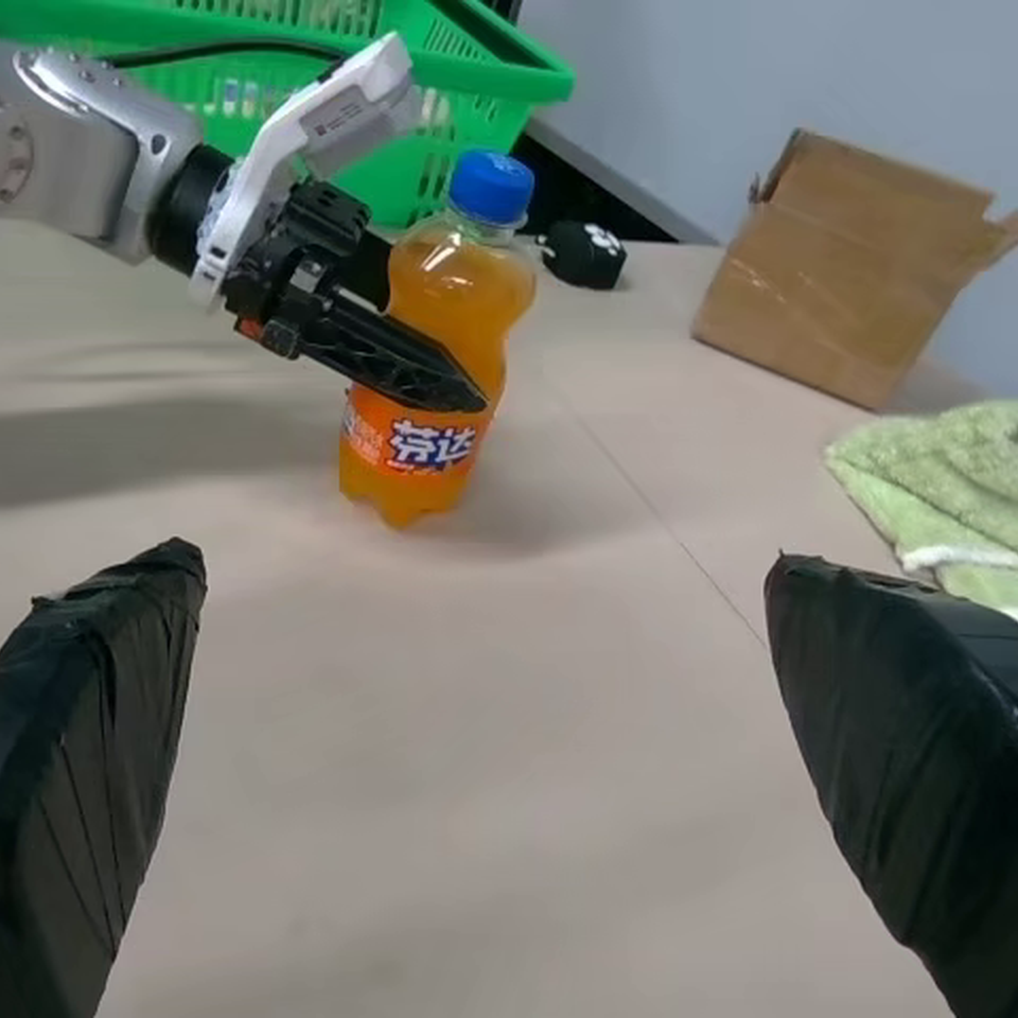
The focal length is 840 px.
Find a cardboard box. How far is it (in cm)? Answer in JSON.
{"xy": [853, 266], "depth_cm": 50.5}
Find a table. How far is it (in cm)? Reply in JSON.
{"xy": [363, 700], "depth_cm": 28.9}
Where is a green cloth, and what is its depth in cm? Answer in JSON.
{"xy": [968, 499], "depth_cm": 41.2}
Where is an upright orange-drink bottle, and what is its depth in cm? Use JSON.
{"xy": [457, 293], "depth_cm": 30.1}
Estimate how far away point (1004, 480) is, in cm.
40.3
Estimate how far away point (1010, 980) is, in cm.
6.2
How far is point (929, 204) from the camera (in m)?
0.523
